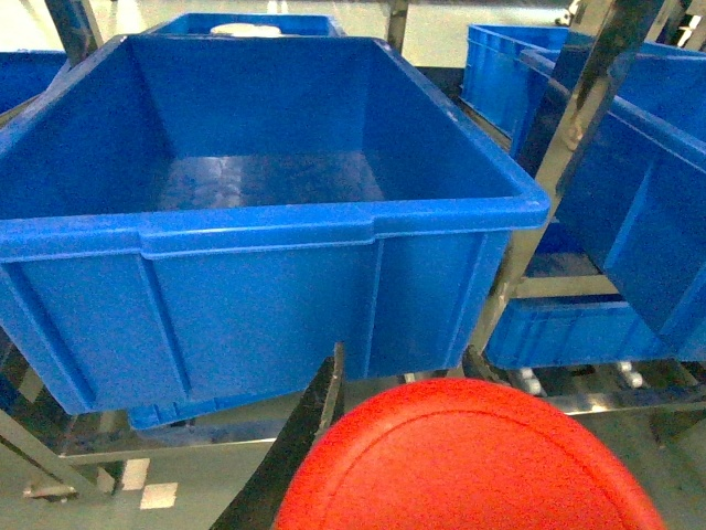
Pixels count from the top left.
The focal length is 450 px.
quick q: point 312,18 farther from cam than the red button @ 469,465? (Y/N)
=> Y
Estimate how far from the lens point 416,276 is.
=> Approximately 29.2 cm.
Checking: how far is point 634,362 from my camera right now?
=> Maybe 115.6 cm.
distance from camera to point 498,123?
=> The camera is 89.2 cm from point 498,123.
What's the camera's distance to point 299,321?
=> It's roughly 29.7 cm from the lens.
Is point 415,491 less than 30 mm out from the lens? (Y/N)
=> N
